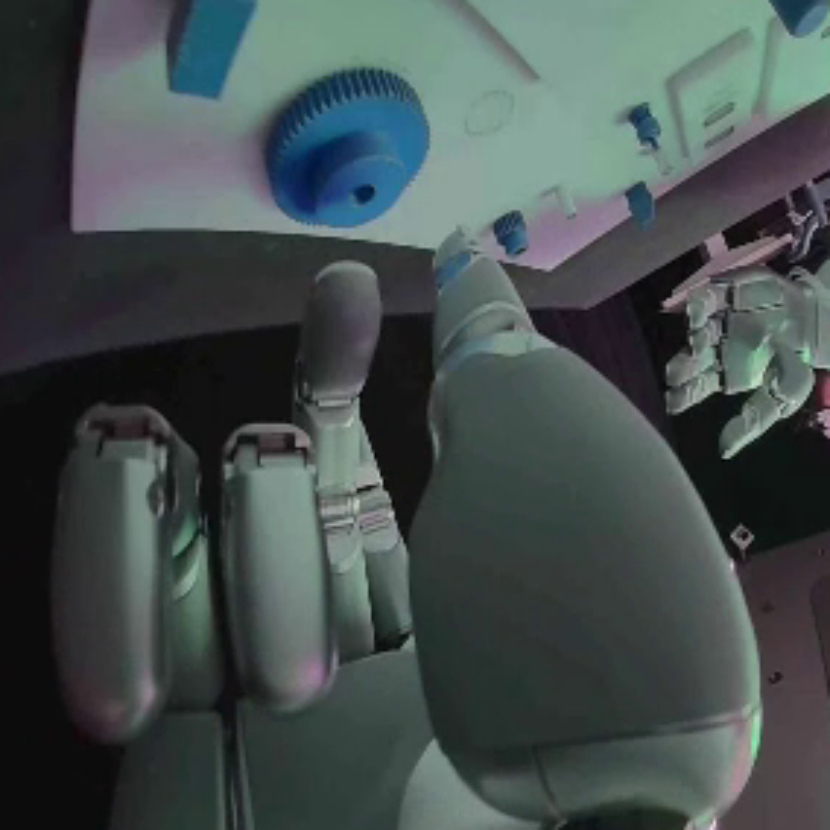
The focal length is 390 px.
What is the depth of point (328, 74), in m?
0.104
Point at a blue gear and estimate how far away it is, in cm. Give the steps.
Position in the image: (352, 141)
Endpoints: (347, 71), (347, 226)
Span in pixels = 226 − 71 = 155 px
Actual span ≈ 4.8 cm
Depth = focal length × actual span / span in pixels = 390 × 4.8 / 155 = 12.1 cm
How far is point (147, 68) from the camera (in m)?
0.072
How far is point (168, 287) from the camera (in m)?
0.167
